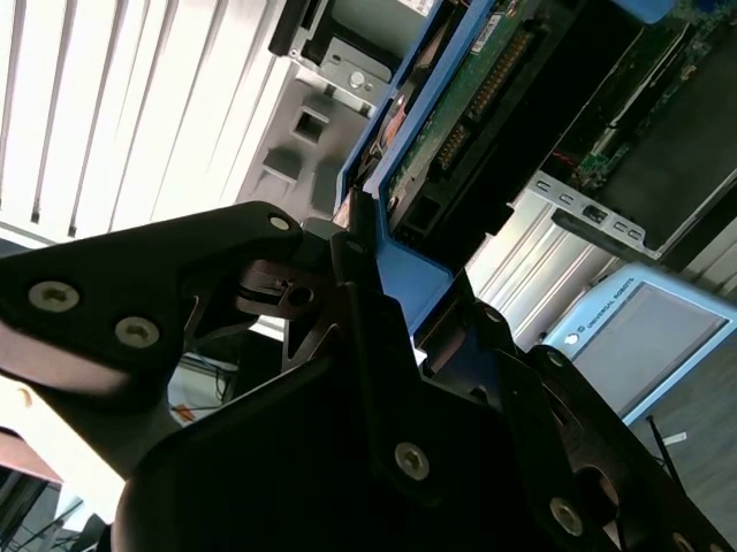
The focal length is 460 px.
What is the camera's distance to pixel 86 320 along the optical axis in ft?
0.217

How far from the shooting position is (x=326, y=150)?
47.6cm

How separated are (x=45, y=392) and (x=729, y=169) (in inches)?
16.88

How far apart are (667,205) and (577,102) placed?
1.101ft

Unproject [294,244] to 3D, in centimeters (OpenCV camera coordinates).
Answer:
(-1.7, -0.7, 10.8)

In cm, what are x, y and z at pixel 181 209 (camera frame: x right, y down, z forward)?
(-21.0, -7.2, 51.3)

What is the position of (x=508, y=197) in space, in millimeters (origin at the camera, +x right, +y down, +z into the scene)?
(39, -21, 127)

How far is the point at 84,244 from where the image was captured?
7.7cm

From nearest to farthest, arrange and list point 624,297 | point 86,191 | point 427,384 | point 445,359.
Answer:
point 427,384 → point 445,359 → point 86,191 → point 624,297

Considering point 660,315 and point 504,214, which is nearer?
point 504,214

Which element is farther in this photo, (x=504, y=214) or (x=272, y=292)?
(x=504, y=214)

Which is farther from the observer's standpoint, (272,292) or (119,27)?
(119,27)

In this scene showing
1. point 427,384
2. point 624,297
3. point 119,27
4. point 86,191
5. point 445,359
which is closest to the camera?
point 427,384

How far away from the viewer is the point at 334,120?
0.461 metres

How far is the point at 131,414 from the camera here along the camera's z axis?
6.8 centimetres

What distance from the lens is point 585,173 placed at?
0.487 m

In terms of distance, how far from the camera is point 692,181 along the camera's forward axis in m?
0.368

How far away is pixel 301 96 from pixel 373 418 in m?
0.432

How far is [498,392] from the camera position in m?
0.093

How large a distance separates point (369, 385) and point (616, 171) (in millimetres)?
503

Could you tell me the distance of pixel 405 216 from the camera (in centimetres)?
13.3

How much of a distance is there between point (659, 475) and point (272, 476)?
0.271ft
